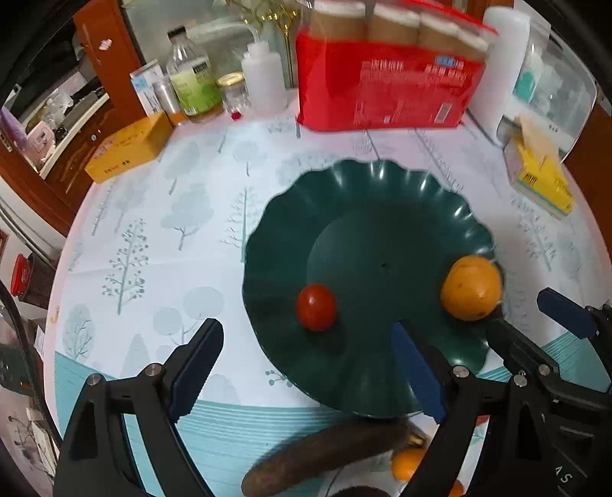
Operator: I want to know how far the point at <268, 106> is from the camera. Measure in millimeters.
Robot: 324
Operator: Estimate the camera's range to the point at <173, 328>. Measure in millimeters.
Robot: 197
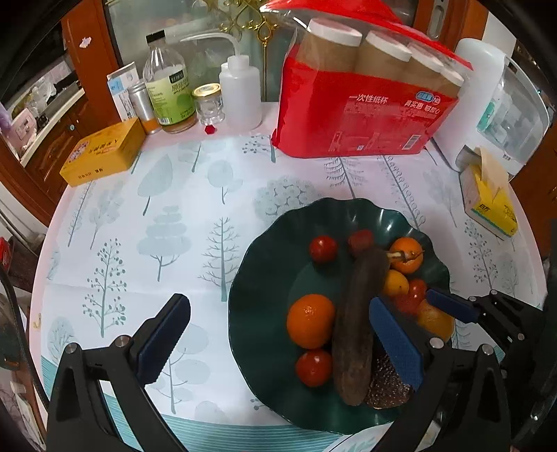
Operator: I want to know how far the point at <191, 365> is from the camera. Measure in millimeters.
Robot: 170
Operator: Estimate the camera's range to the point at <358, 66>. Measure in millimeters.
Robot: 161
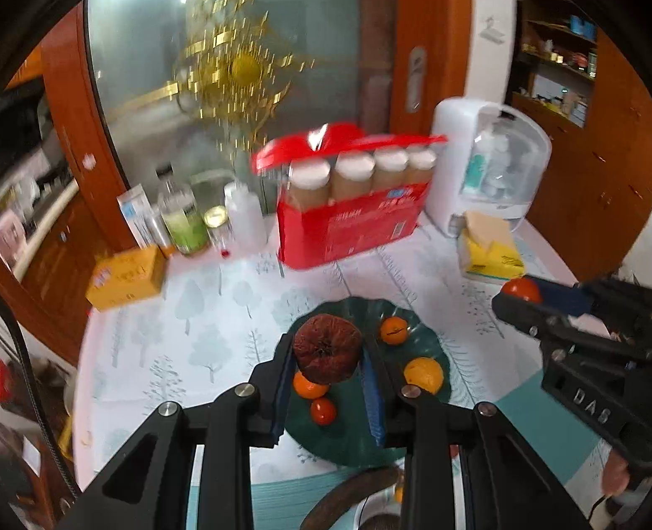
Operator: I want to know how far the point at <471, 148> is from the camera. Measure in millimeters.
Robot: 359
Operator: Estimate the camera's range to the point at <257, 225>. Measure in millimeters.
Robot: 466
